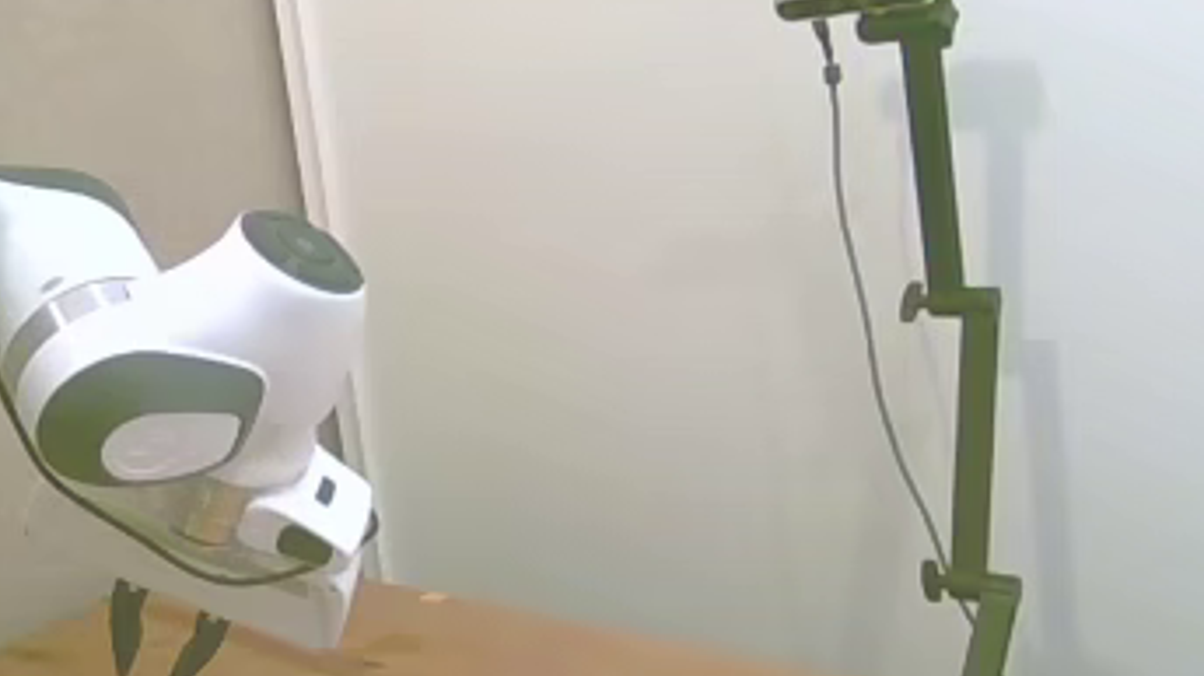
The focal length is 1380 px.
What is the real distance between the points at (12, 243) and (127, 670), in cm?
31.3
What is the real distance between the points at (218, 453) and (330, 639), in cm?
18.1
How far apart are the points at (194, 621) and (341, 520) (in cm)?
13.2
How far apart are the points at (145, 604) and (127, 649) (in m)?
0.04
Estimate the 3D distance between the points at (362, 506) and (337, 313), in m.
0.15
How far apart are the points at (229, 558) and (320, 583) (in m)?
0.06
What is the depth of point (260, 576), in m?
0.80
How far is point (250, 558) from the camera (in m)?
0.79
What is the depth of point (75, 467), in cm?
64.6
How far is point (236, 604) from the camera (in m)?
0.81
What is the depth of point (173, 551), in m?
0.80
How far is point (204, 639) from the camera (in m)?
0.84
